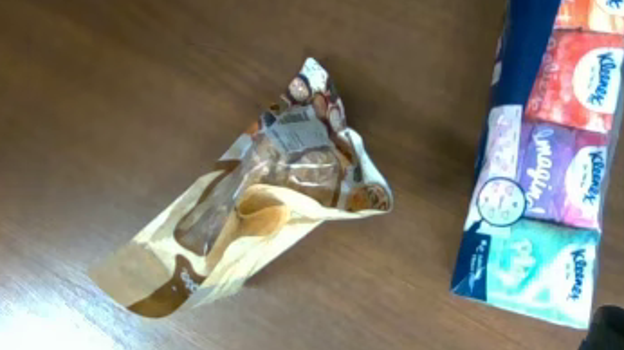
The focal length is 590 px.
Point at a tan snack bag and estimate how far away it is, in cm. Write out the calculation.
Location: (296, 179)
Edge pixels: (162, 316), (353, 130)
Apparent span = sqrt((353 - 162)^2 + (316 - 130)^2) = 267 px
Actual span: about 17.5 cm
Depth = focal length * actual span / apparent span = 590 * 17.5 / 267 = 38.7 cm
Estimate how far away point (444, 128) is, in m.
0.397
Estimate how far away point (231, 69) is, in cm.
45.4
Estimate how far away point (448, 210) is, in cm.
39.0
